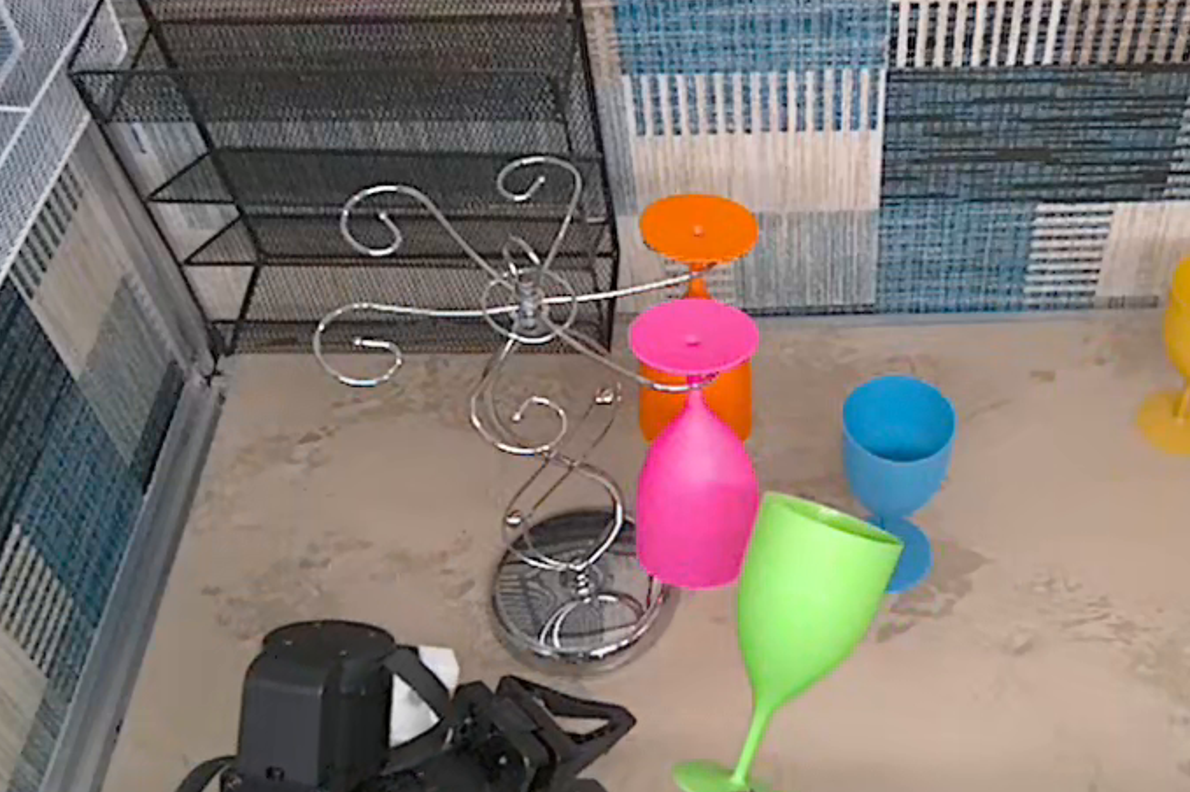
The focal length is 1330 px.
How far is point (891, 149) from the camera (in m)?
1.151
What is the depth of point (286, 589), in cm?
105.5
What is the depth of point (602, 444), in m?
0.903
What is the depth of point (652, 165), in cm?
114.8
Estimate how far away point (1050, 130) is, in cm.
113.6
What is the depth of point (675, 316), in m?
0.799
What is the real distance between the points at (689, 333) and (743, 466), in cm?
9.5
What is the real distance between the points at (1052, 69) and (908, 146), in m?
0.136
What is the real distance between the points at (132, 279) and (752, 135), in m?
0.559
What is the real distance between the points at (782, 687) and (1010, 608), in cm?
35.6
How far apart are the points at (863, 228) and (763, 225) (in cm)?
9.1
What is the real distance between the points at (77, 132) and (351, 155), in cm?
26.0
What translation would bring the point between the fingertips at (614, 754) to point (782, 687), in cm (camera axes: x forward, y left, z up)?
-0.7, -9.4, 3.9
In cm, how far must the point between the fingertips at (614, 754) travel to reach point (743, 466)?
19.1
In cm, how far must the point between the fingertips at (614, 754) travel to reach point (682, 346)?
23.6
